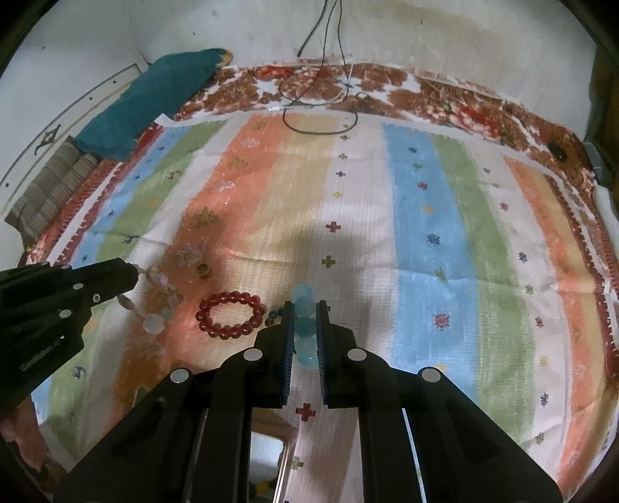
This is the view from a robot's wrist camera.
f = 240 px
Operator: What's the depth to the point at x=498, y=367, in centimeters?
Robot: ~19.2 centimeters
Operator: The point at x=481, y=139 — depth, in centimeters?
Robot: ~46.7 centimeters
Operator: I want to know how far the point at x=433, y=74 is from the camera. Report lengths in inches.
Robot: ~22.5 inches
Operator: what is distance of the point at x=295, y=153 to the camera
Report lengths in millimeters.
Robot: ~413 millimeters
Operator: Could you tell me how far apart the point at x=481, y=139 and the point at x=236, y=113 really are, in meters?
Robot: ~0.669 meters
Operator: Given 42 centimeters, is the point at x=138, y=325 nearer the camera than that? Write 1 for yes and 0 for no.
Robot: 1
